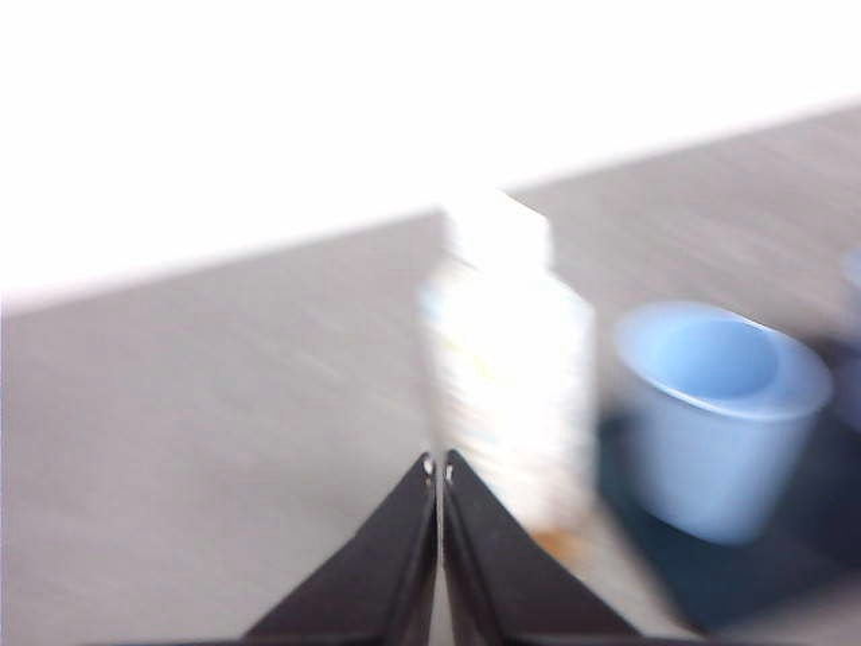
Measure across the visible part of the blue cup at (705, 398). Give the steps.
Physical span ≈ 12.7 cm
Edges: (650, 513), (745, 318)
Apparent span = √((745 − 650)² + (513 − 318)²) = 217 px
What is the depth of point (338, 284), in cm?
62.3
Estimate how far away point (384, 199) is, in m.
0.711
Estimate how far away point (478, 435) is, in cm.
26.7
